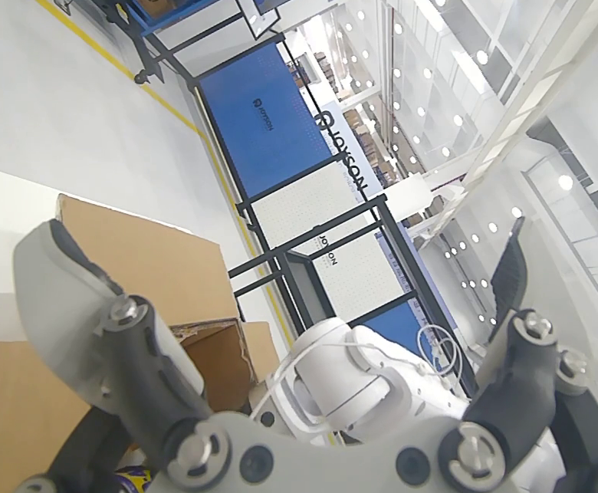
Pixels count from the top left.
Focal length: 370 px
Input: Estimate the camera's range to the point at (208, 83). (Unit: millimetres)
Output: 3755 millimetres
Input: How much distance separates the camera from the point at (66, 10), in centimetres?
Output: 208.5 centimetres
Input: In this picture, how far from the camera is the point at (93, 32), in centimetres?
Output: 229.4 centimetres
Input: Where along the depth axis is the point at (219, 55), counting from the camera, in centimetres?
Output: 363.3 centimetres
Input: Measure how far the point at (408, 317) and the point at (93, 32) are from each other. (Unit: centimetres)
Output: 306.9 centimetres
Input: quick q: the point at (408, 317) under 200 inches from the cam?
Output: yes
